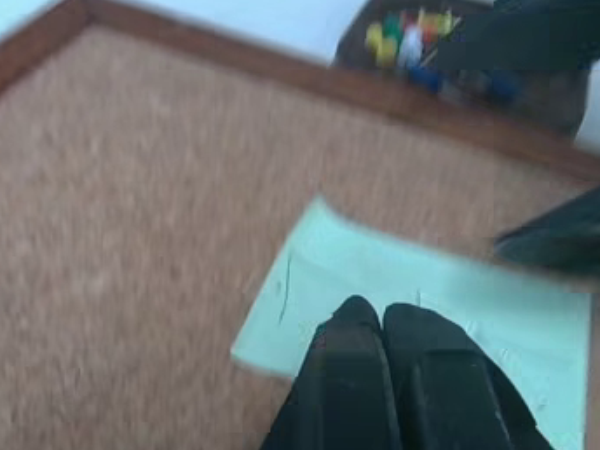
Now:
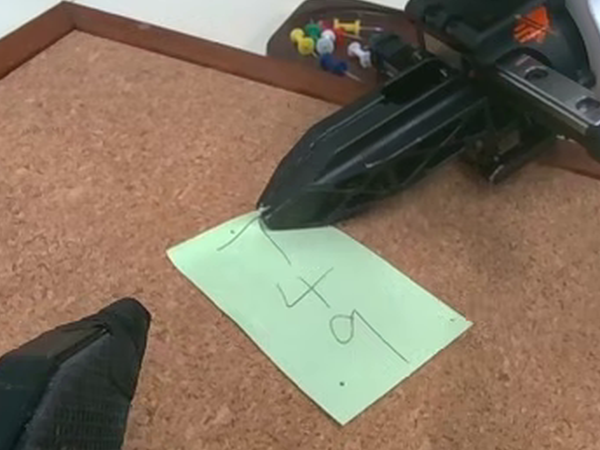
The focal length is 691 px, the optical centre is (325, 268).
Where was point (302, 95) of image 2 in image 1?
[393, 121]
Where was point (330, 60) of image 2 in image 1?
[419, 70]
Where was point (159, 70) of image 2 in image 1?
[204, 84]
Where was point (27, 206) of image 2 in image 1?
[32, 307]
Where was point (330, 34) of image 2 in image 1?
[416, 30]
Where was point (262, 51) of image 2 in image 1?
[332, 56]
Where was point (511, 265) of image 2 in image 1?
out of view
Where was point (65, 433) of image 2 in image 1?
on the gripper
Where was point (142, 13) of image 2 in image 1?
out of view
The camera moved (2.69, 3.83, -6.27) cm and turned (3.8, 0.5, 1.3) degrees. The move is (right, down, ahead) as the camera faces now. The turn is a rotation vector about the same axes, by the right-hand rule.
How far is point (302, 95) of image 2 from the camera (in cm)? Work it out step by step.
In image 1: (393, 121)
Lens distortion: small
Corrected for the turn = (393, 121) rotated by (-3.8, -0.5, -1.3) degrees = (383, 167)
Disparity in x = 383 - 302 = 81 px
Pixels from centre = 383 - 325 = 58 px
Depth = (focal length * move right - pixels from centre * move ahead) / disparity = (691 * 2.69 - 58 * (-6.27)) / 81 = (1858.79 - (-363.66)) / 81 = 2222.45 / 81 = 27.4 cm
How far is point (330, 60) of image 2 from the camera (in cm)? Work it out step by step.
In image 1: (419, 70)
Lens distortion: small
Corrected for the turn = (419, 70) rotated by (-3.8, -0.5, -1.3) degrees = (407, 117)
Disparity in x = 407 - 330 = 77 px
Pixels from centre = 407 - 325 = 82 px
Depth = (focal length * move right - pixels from centre * move ahead) / disparity = (691 * 2.69 - 82 * (-6.27)) / 77 = (1858.79 - (-514.14)) / 77 = 2372.93 / 77 = 30.8 cm
